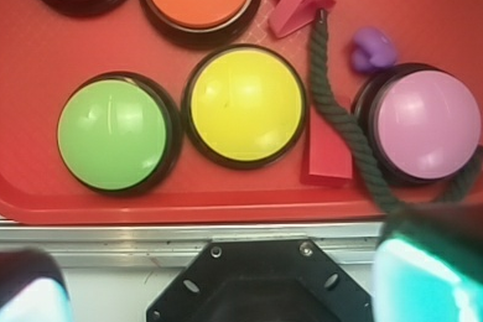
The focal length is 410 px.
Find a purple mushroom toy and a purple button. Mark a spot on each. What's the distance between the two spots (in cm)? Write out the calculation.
Purple mushroom toy: at (372, 48), depth ≈ 26.8 cm
Purple button: at (429, 125), depth ≈ 26.1 cm
Gap across the image ≈ 6.2 cm
Depth gap = 26.8 - 26.1 = 0.7 cm
Total distance = √(gap across the image² + depth gap²) = √(6.2² + 0.7²) = 6.2 cm
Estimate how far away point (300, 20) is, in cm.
28.5
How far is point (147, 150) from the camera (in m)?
0.264
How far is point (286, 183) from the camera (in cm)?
29.2
